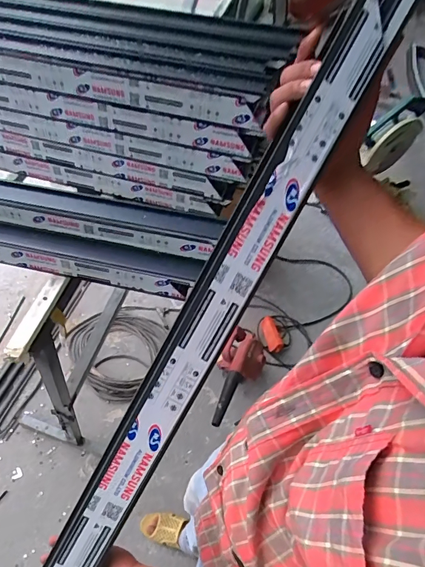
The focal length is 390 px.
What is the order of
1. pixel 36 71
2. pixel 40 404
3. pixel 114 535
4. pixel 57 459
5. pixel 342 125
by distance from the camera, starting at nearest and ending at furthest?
pixel 114 535
pixel 342 125
pixel 36 71
pixel 57 459
pixel 40 404

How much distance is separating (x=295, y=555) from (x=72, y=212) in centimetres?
68.6

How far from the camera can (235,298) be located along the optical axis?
1.510 feet

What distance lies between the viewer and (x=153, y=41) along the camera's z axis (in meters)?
0.84

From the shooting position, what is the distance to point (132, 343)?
62.15 inches

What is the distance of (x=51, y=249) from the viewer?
30.18 inches

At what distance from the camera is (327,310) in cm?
187.3

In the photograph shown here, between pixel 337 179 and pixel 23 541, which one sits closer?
pixel 337 179

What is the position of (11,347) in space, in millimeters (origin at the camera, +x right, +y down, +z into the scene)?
(-374, 118, 674)

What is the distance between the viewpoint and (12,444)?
1211 mm

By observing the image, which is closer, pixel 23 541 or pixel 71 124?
pixel 71 124

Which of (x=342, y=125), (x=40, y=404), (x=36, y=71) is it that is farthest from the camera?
(x=40, y=404)

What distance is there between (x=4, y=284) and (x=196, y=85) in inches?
49.74

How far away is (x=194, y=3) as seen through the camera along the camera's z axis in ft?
8.29

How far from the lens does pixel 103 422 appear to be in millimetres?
1315

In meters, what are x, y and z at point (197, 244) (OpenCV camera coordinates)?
(-0.037, -0.058, 0.784)

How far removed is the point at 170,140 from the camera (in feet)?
2.78

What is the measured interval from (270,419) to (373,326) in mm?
106

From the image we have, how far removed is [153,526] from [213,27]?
1.26 m

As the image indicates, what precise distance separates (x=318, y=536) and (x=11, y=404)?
1395 millimetres

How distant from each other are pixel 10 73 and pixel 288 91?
574 millimetres

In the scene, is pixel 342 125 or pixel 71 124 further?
pixel 71 124

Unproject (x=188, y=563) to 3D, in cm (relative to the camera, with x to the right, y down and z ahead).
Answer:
(-6.7, 88.1, 106.4)
